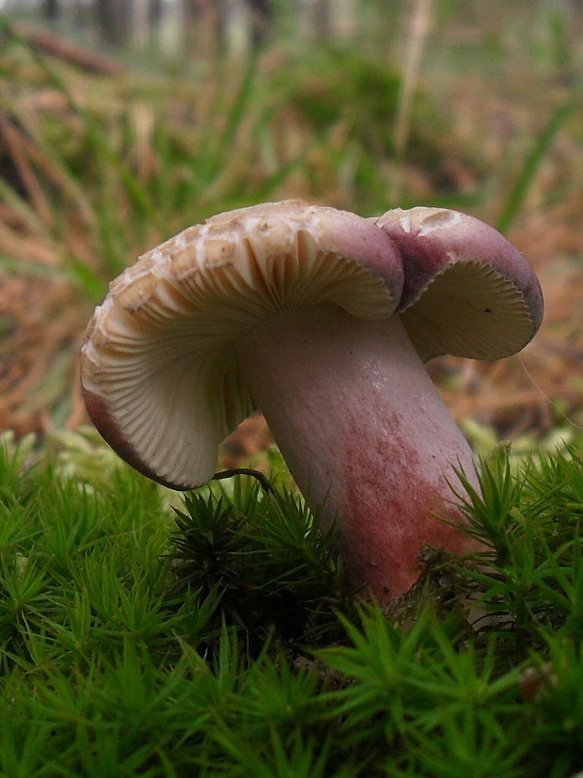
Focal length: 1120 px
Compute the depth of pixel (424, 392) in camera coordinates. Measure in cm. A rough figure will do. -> 23 centimeters
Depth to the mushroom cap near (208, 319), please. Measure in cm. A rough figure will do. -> 21 centimeters
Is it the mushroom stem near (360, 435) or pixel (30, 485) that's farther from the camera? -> pixel (30, 485)
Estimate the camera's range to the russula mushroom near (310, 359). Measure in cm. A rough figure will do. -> 22 centimeters
